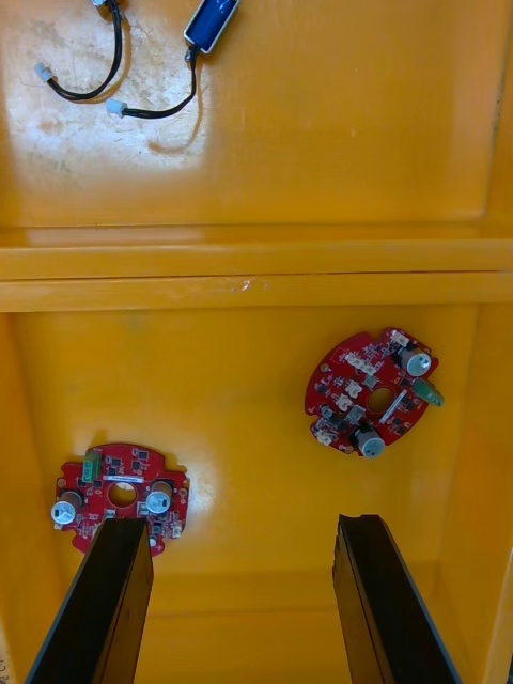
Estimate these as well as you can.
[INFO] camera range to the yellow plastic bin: 8 in.
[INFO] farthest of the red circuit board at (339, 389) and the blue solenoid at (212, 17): The red circuit board.
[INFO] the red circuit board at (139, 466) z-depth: 11 in.
